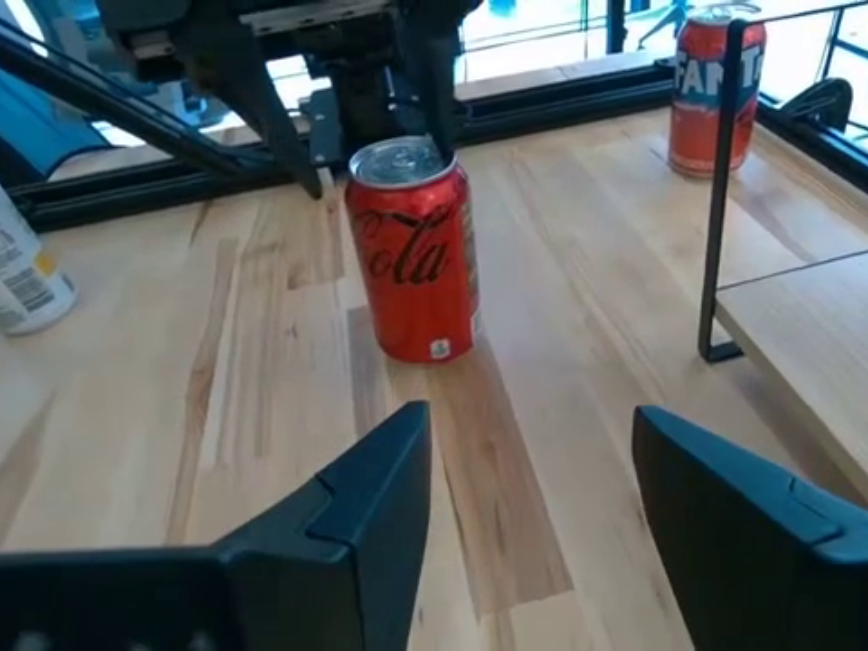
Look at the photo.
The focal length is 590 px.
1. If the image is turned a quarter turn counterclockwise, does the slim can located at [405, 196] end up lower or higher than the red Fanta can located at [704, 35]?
Lower
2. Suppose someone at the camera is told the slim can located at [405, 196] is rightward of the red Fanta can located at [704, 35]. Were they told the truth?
No
